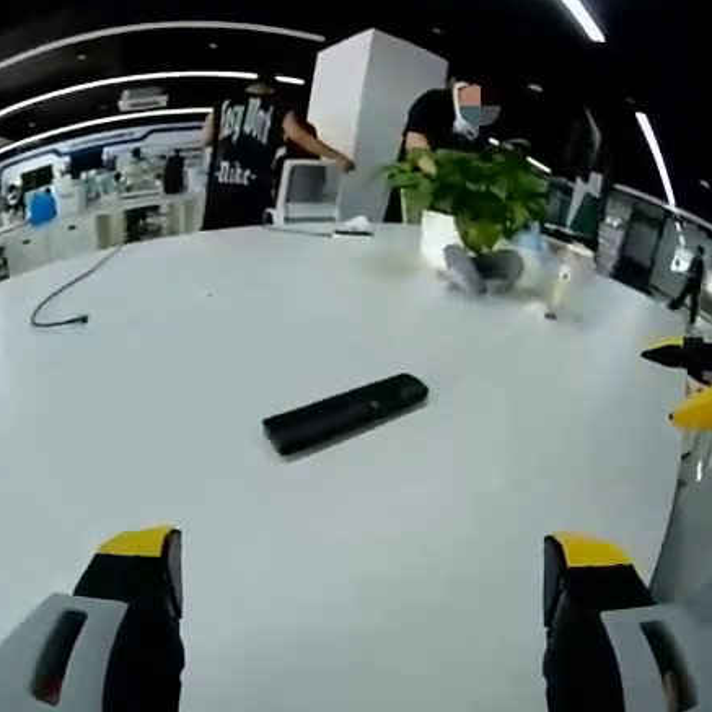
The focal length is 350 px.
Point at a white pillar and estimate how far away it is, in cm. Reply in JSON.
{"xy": [365, 116], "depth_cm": 244.6}
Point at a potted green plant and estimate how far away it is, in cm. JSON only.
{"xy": [476, 214], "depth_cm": 61.4}
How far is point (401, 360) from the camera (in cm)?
38.3
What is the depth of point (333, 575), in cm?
17.0
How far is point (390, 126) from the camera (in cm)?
259.4
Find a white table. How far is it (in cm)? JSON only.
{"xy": [153, 369], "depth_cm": 30.8}
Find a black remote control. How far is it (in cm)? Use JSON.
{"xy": [344, 413], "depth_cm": 27.8}
